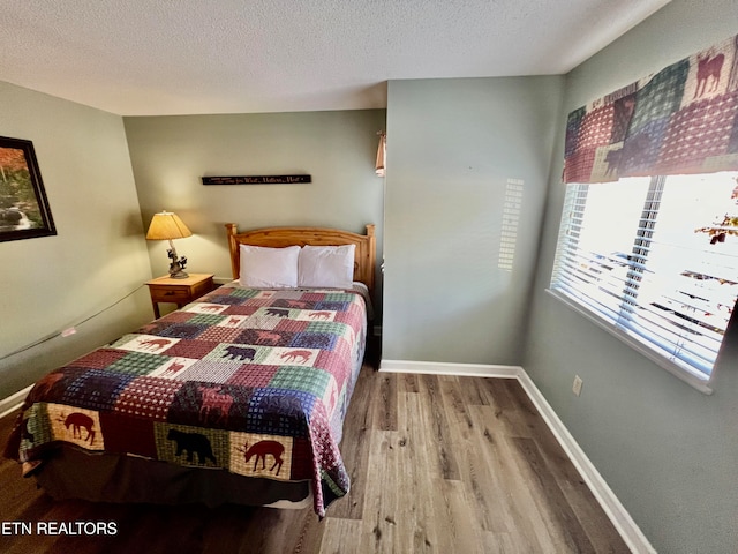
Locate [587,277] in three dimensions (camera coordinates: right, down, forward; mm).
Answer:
(1269, 3, 1694)

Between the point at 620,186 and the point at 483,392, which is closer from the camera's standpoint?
the point at 620,186

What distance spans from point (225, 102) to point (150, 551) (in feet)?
9.53

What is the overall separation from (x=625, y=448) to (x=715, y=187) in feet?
3.75

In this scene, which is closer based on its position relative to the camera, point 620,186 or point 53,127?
point 620,186

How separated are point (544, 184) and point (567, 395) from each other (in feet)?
4.64

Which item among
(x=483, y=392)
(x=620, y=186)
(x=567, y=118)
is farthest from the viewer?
(x=483, y=392)

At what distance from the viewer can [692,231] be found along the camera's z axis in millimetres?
1120

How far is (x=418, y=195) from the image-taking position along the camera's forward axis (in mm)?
2174

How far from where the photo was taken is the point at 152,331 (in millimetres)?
1800

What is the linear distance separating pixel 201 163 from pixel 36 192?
3.95ft

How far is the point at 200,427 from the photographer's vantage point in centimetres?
121

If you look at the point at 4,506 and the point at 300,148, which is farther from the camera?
the point at 300,148

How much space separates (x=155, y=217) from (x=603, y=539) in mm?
3785

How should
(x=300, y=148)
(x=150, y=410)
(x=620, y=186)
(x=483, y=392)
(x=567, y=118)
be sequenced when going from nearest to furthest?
(x=150, y=410) → (x=620, y=186) → (x=567, y=118) → (x=483, y=392) → (x=300, y=148)

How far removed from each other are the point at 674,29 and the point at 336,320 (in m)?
2.13

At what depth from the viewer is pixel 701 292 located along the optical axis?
42.3 inches

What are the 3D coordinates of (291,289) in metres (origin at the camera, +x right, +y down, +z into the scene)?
(-0.71, 0.11, 2.65)

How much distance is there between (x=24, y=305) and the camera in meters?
2.18

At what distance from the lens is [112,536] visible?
129 cm

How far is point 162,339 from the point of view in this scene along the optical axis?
171 cm

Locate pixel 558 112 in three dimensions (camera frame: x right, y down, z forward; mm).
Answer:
(1280, -1109, 1968)

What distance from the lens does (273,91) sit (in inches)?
87.1
